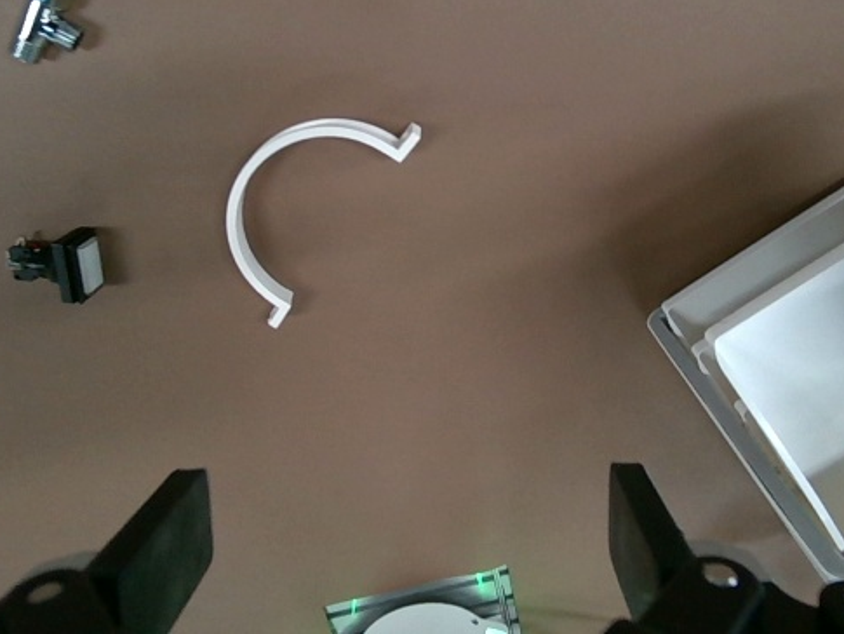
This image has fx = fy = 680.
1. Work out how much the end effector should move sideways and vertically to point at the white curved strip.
Correction is 77 mm to the left and 103 mm up.
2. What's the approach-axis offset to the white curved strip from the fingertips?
It's 338 mm.
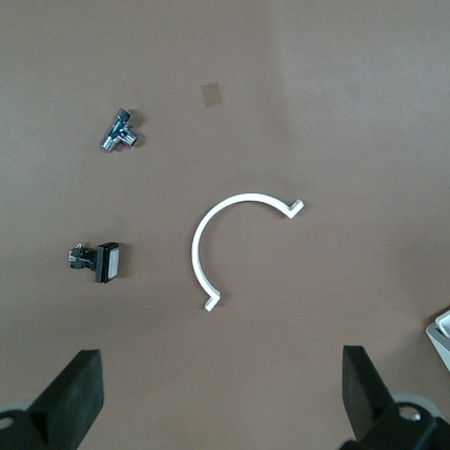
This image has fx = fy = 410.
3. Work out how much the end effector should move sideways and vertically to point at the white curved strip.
Correction is 65 mm to the right and 16 mm up.
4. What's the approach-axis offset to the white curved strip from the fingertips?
It's 396 mm.
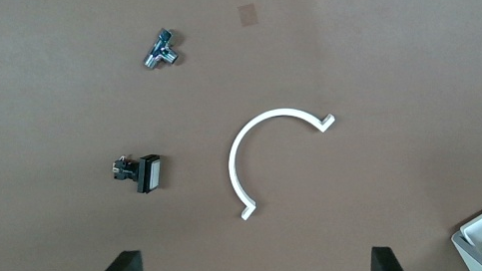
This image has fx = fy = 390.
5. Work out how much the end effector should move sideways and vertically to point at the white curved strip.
Correction is 7 mm to the right and 25 mm up.
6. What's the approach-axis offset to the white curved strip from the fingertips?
It's 402 mm.
